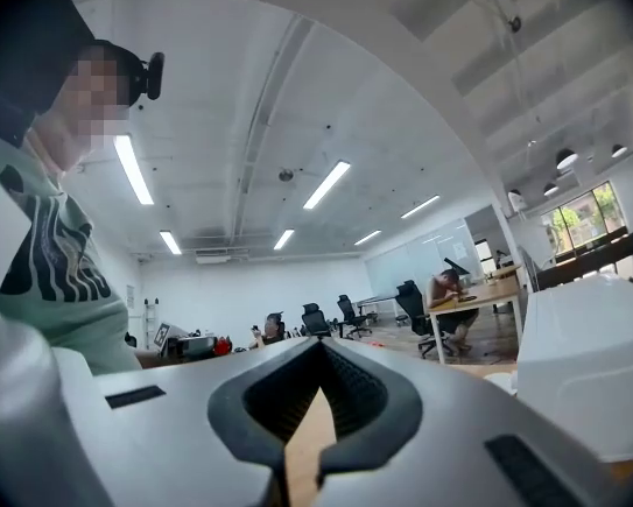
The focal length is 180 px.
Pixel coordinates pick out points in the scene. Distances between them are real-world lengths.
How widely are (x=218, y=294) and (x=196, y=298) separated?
0.661 metres

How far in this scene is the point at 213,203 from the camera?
333.7cm

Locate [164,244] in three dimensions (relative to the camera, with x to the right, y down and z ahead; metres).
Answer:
(-4.093, -0.254, 3.923)

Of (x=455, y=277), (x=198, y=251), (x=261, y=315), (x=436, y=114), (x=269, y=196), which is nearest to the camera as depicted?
(x=455, y=277)

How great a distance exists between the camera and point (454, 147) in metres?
3.020

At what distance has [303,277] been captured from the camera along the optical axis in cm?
599.5

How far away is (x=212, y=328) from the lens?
4.347m

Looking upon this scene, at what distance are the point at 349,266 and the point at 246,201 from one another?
15.193 ft

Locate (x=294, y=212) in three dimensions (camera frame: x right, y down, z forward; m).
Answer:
(-0.616, -1.131, 4.780)

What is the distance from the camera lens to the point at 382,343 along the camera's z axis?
3.210 metres

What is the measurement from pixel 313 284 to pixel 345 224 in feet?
8.145

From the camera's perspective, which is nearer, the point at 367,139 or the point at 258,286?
the point at 367,139

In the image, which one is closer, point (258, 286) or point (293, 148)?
point (293, 148)

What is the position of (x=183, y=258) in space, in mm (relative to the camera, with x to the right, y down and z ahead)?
(-4056, 139, 4663)

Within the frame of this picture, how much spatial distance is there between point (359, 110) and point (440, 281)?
8.867 ft

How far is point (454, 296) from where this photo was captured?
184.1 cm

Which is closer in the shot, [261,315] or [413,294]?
[413,294]

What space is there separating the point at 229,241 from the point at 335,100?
4444 mm

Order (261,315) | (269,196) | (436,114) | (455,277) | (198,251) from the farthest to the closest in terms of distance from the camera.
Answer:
(261,315)
(198,251)
(269,196)
(436,114)
(455,277)

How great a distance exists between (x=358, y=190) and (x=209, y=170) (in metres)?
3.449

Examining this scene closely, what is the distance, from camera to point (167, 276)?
14.026 feet

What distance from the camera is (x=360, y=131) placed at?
257.6 centimetres

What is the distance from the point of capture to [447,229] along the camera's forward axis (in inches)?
173.17
